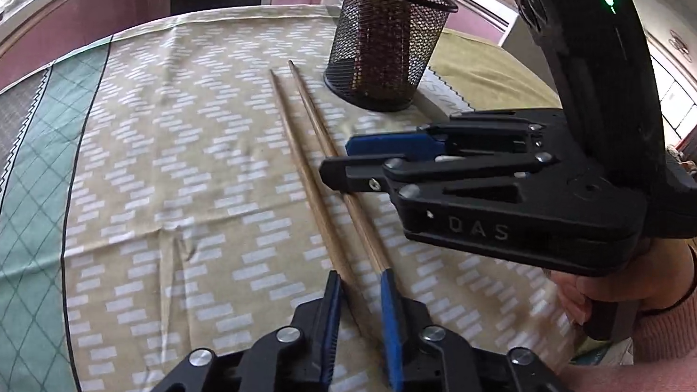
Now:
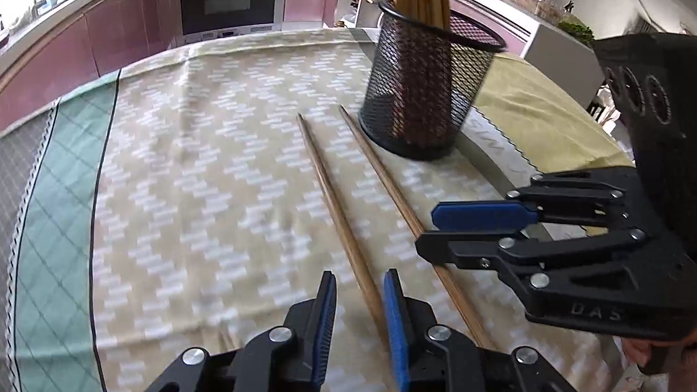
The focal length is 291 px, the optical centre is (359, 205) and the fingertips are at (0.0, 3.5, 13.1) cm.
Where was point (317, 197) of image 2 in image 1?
[278, 132]
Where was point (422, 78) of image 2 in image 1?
[381, 37]
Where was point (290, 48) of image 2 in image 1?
[269, 19]
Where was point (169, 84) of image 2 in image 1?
[156, 46]
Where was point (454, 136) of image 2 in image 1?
[412, 94]
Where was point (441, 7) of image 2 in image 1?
out of view
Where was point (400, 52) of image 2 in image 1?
[361, 14]
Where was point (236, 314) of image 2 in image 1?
[192, 221]
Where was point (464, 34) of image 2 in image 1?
out of view
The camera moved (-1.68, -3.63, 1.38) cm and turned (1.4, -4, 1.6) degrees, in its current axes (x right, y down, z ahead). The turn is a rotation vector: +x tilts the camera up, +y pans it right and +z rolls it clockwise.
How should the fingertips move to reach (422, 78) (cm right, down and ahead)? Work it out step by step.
Same point in image 1: (381, 37)
Lens distortion: too large to triangulate
Estimated depth ~ 16.0 cm
Right of the camera ~ 3.8 cm
Down from the camera ~ -7.6 cm
From the fingertips = (right, down, depth) - fingertips = (3.8, -7.6, 16.0) - (0.0, 3.5, 13.1) = (3.8, -11.1, 2.9) cm
Would closing now pinch that exact spot? no
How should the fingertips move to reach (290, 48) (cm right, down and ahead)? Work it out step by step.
Same point in image 1: (269, 19)
Lens distortion: too large to triangulate
Estimated depth ~ 26.9 cm
Right of the camera ~ -7.4 cm
Down from the camera ~ -16.6 cm
From the fingertips = (right, down, depth) - fingertips = (-7.4, -16.6, 26.9) - (0.0, 3.5, 13.1) = (-7.4, -20.1, 13.8) cm
Would closing now pinch that exact spot? no
